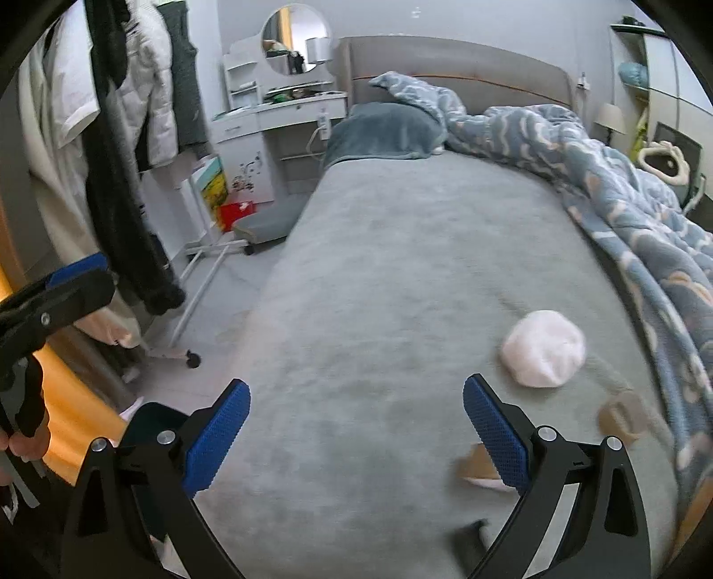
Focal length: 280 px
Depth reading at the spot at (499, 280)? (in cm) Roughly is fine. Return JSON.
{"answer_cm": 29}

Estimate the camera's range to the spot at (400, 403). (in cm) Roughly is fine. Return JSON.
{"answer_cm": 19}

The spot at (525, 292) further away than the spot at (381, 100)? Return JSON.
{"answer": false}

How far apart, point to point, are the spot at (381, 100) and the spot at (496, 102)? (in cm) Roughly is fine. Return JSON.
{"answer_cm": 69}

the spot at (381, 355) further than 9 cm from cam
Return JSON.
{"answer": true}

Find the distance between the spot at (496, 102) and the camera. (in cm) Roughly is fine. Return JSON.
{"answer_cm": 112}

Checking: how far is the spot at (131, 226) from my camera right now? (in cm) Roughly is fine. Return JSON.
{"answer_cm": 41}

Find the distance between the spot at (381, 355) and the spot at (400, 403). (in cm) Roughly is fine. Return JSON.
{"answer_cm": 5}

